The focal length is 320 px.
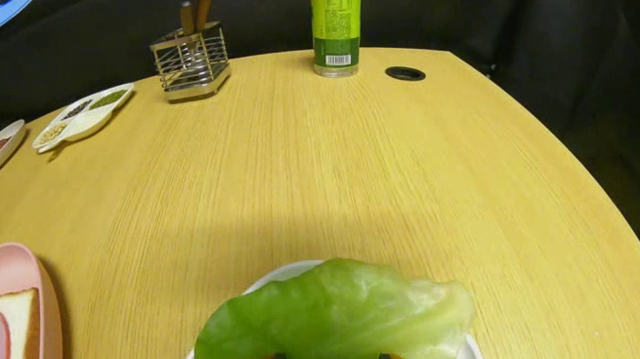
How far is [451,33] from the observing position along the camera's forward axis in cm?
65.8

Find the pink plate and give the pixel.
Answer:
[47, 335]

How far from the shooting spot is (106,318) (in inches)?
6.33

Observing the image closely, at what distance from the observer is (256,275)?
18.3 cm

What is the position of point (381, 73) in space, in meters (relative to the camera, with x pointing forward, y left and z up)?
(0.431, -0.083, 0.177)

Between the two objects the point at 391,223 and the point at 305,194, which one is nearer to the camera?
the point at 391,223

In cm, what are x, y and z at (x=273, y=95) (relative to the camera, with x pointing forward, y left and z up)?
(38.9, 5.9, 12.3)

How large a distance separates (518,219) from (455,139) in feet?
0.385

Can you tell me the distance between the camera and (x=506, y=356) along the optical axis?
0.413 feet

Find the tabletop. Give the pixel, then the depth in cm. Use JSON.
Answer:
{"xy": [330, 169], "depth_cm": 26.0}

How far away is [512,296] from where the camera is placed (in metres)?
0.156

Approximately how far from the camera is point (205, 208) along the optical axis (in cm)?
23.5

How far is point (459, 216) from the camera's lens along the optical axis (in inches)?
8.29

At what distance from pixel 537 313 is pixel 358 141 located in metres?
0.216

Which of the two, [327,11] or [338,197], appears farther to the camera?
[327,11]

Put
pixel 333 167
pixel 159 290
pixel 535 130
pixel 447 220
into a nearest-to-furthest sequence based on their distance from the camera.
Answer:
pixel 159 290, pixel 447 220, pixel 333 167, pixel 535 130

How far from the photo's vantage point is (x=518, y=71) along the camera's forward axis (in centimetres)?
67.4

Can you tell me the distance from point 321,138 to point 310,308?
0.199 m

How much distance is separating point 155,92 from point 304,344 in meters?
0.503
